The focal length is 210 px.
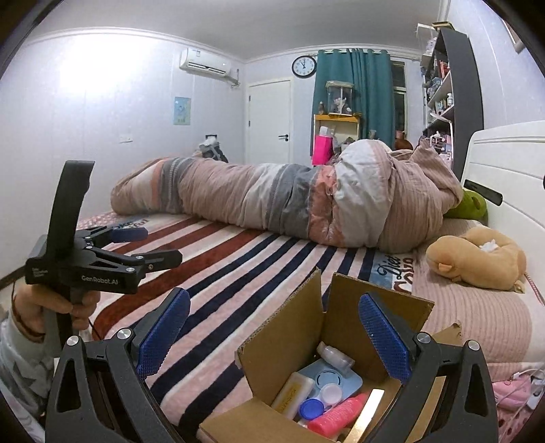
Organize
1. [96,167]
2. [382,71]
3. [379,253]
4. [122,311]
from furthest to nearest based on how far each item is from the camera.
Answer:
1. [382,71]
2. [96,167]
3. [379,253]
4. [122,311]

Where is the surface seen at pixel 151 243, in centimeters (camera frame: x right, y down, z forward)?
(-42.8, 3.7, 66.0)

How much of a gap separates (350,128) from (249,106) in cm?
185.2

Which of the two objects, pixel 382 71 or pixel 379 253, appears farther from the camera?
pixel 382 71

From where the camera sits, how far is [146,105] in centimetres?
185.3

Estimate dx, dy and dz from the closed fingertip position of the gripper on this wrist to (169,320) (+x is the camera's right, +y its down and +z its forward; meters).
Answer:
(-0.051, 0.006, -0.041)

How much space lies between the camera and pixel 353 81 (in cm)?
219.6

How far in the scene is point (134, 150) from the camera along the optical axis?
1.928 meters

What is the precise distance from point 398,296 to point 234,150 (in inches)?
141.27

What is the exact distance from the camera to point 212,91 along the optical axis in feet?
8.579

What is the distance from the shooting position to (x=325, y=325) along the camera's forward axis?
27.1 cm

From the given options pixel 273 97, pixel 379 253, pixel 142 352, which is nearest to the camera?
pixel 142 352

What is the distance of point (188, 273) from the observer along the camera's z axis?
52.1cm

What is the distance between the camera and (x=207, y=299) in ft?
1.433

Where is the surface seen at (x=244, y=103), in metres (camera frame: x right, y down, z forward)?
(-0.497, -2.334, 3.255)

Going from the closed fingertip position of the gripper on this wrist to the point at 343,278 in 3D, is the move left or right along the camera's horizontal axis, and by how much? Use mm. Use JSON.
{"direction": "right", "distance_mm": 83}

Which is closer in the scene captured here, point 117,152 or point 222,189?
point 222,189

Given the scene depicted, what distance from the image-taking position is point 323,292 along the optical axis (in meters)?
0.477

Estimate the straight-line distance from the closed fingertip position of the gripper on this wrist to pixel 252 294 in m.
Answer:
0.352

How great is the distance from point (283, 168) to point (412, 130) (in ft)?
8.505

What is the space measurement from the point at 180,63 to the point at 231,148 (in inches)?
67.41

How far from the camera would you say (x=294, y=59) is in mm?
2543

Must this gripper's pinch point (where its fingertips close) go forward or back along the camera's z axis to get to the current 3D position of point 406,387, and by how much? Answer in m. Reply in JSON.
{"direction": "back", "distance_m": 0.085}

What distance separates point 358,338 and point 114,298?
1.708 feet

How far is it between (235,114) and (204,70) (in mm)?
1031

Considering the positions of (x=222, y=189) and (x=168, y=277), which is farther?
(x=222, y=189)

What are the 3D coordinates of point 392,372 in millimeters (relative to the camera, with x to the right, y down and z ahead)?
(55, 64, 68)
